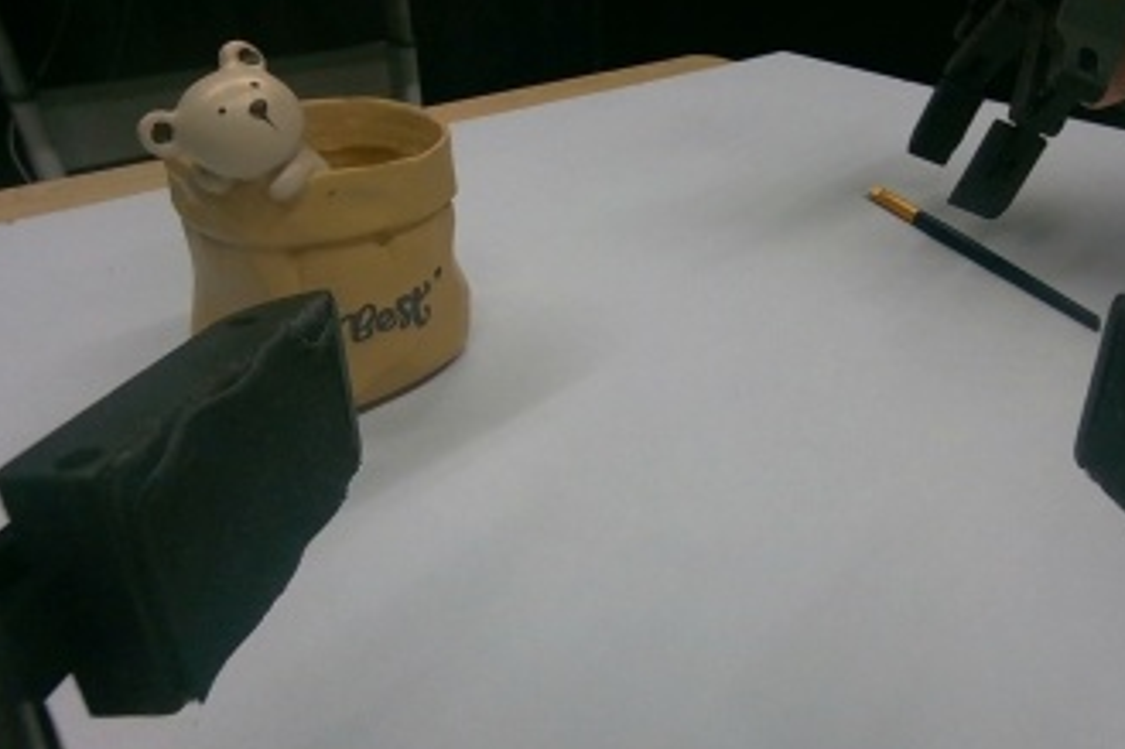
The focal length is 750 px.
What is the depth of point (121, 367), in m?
0.242
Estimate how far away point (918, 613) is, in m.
0.180
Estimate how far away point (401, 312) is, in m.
0.223
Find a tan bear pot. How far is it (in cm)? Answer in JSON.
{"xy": [316, 230], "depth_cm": 19.4}
